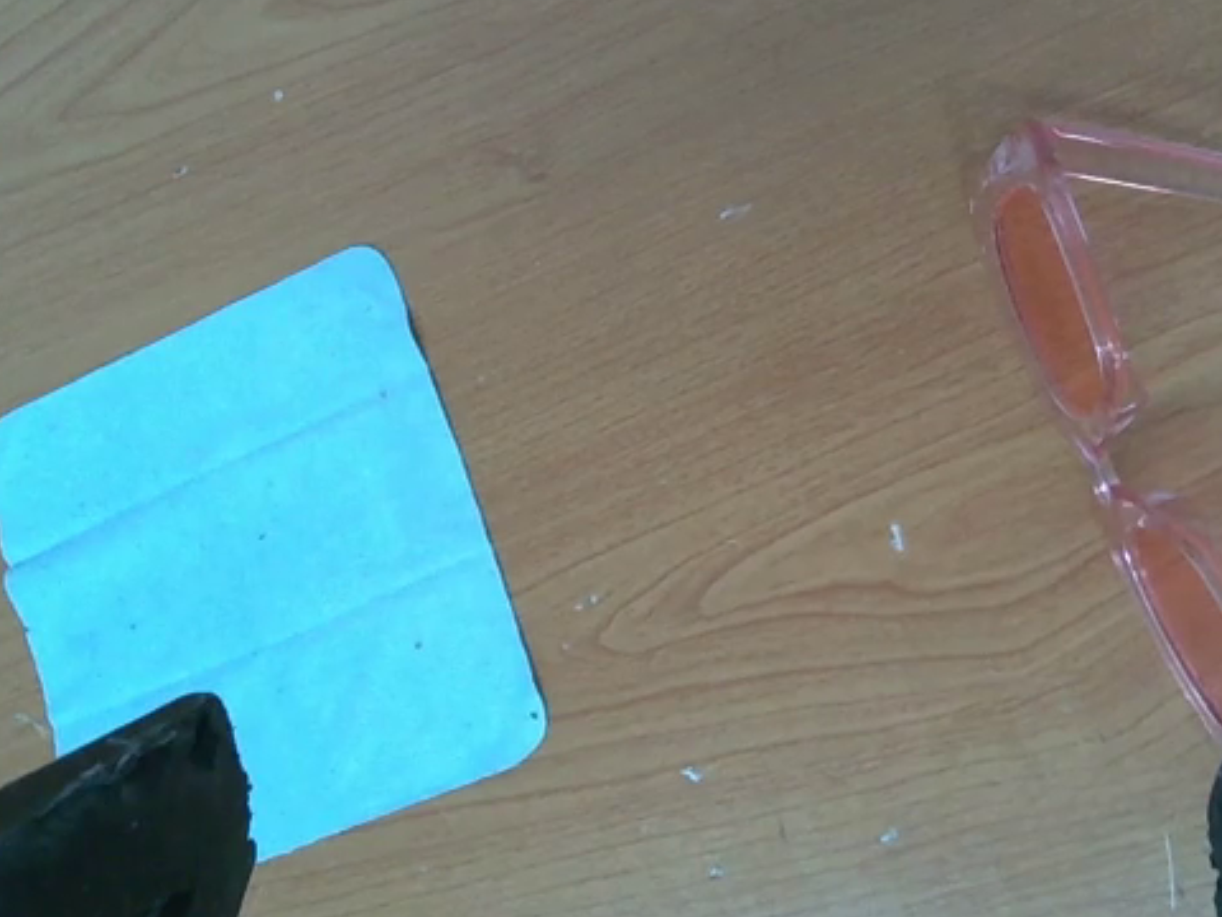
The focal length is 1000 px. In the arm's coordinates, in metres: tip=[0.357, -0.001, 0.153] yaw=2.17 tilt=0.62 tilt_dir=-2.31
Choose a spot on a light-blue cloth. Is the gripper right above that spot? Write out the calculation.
Light-blue cloth: at (238, 515)
Where the gripper would land: (833, 606)
Gap right in the image ≈ -0.158 m
Gap up in the image ≈ 0.022 m
Image right, in the arm's axes = (cos(yaw), sin(yaw)) = (cos(2.17), sin(2.17)) = (-0.564, 0.826)
Image up, in the arm's axes = (-sin(yaw), cos(yaw)) = (-0.826, -0.564)
Move = gap right × image right + gap up × image up = -0.158 × (-0.564, 0.826) + 0.022 × (-0.826, -0.564) = (0.071, -0.143) m
Goal = tip + move = (0.357, -0.001) + (0.071, -0.143) = (0.428, -0.144) m
Distance to move = √(0.071² + (-0.143)²) = 0.160 m
Lined up (within 0.02 m)? 0.160 ≥ 0.02, so no
